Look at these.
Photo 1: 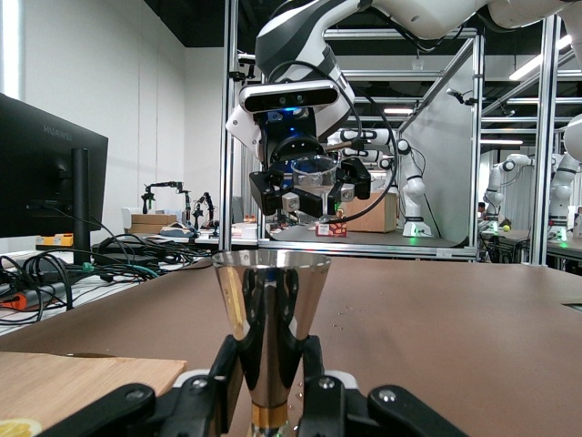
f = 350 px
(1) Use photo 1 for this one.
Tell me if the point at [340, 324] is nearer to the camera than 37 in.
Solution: Yep.
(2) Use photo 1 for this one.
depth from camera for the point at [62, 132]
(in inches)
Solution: 38.0 in.
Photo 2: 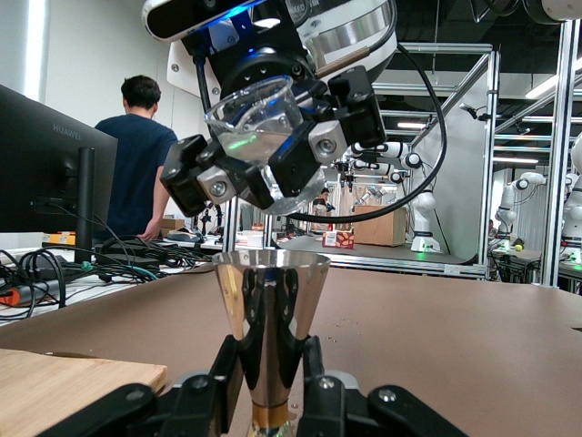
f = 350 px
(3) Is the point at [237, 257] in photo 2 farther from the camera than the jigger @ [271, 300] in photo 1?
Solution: Yep.
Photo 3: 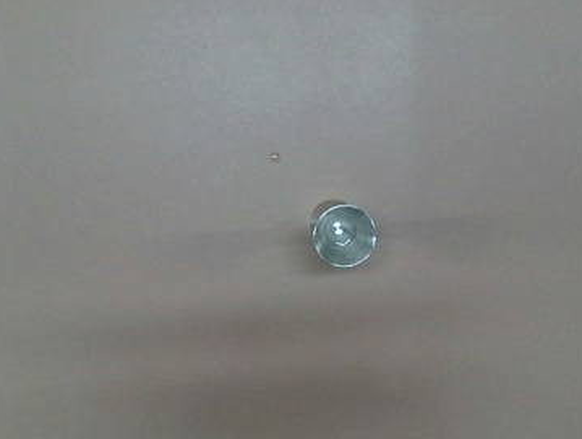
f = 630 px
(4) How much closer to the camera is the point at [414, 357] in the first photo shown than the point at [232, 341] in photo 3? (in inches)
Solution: 6.3 in.
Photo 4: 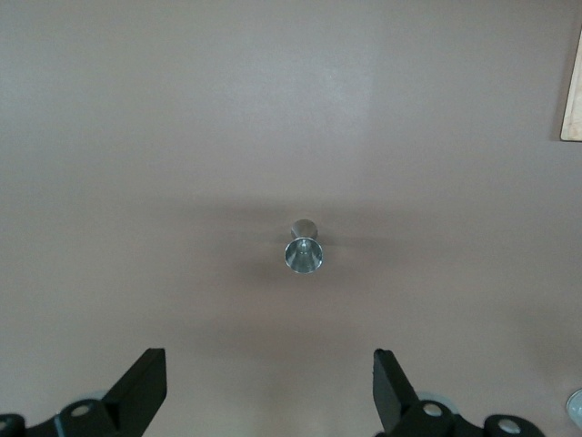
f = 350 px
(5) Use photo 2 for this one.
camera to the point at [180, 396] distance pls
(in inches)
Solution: 4.4 in.
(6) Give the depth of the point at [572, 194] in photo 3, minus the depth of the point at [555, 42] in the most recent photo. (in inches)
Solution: 4.7 in.
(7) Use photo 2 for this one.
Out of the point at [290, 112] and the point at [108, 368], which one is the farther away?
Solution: The point at [108, 368].
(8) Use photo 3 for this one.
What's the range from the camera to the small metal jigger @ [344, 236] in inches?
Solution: 19.3 in.
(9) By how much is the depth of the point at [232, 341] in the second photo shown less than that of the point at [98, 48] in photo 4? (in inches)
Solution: 13.5 in.
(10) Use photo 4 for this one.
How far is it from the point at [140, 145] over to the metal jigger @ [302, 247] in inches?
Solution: 11.6 in.
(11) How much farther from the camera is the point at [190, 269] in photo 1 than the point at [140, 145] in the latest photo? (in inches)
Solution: 20.2 in.
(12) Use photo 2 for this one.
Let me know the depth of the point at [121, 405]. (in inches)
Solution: 4.1 in.
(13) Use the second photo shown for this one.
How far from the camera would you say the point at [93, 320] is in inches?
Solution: 21.4 in.
